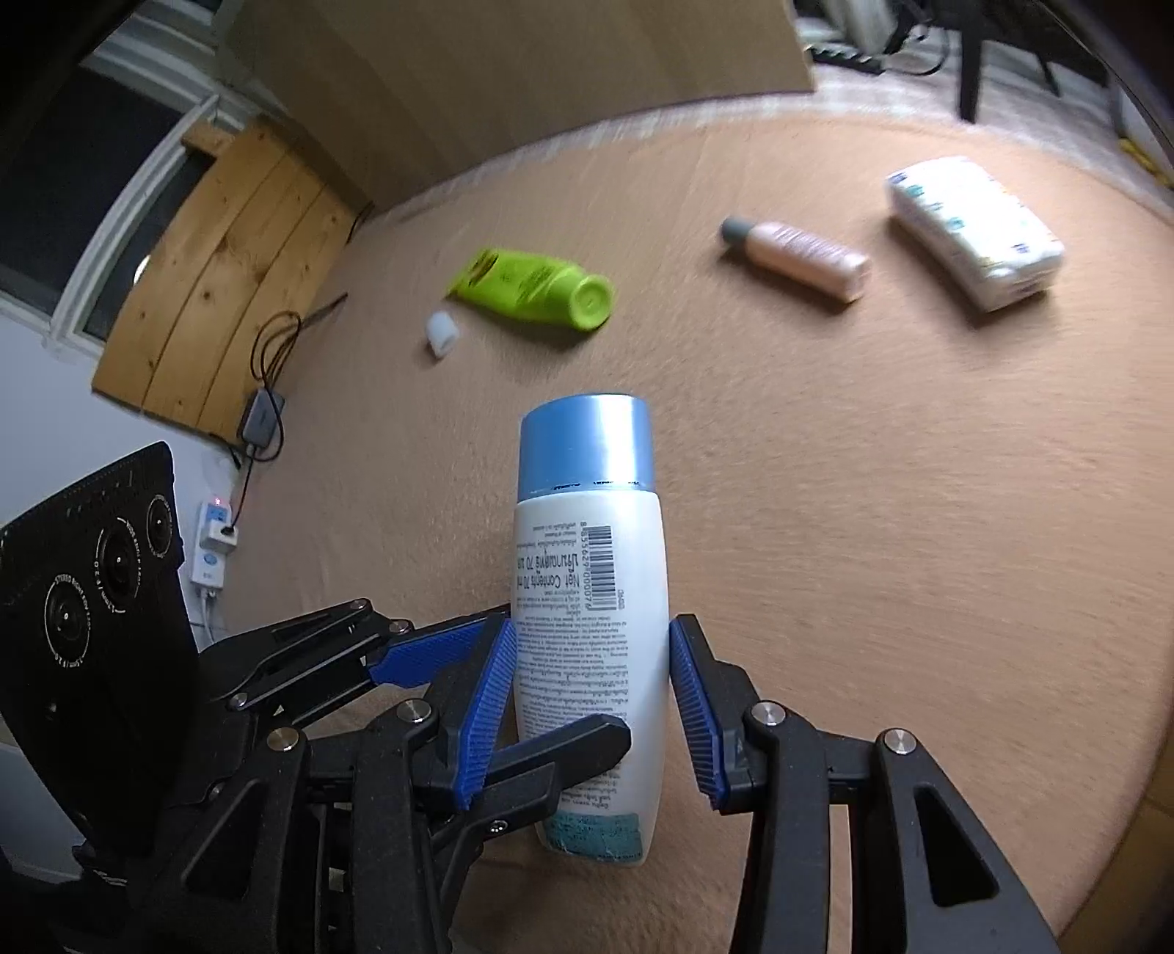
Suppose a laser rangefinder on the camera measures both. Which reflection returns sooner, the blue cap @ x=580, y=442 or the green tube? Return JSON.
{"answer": "the blue cap"}
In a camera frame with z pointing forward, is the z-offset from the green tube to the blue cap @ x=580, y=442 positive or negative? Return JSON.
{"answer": "negative"}
